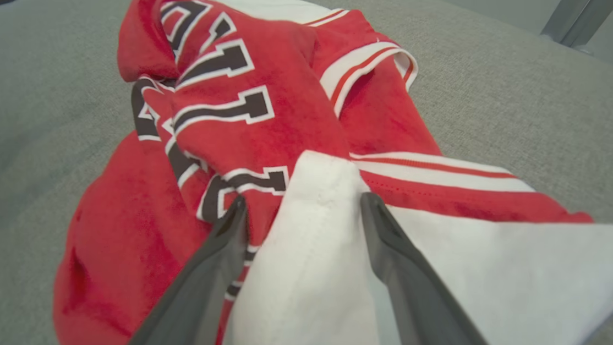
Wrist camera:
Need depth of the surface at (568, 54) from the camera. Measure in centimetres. About 18.8 centimetres
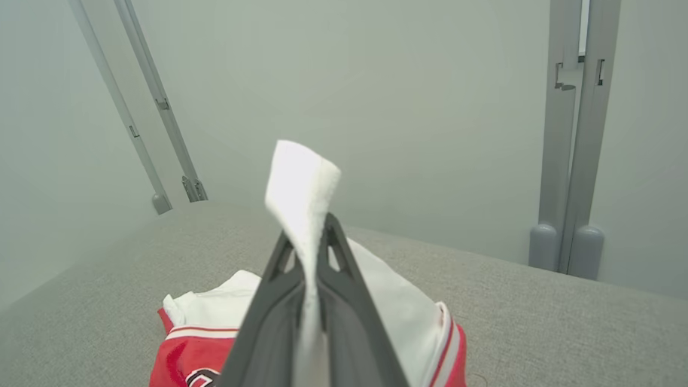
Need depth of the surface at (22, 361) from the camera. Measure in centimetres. About 33.4 centimetres
